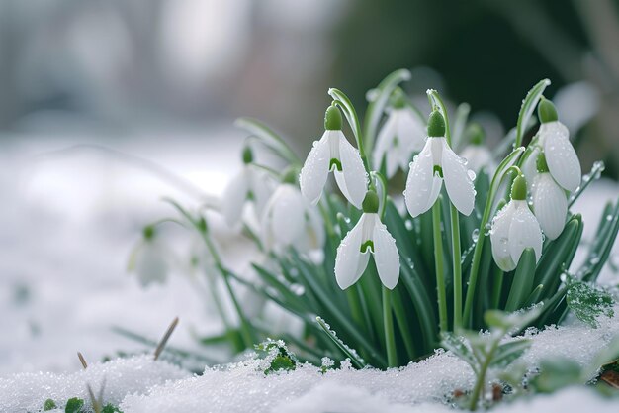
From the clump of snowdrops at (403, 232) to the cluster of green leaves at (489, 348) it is 8 centimeters.
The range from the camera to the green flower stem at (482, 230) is 37 centimeters.
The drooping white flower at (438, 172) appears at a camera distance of 35 centimeters.
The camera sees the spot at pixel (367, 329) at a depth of 42 centimeters.
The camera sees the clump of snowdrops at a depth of 41 centimeters.
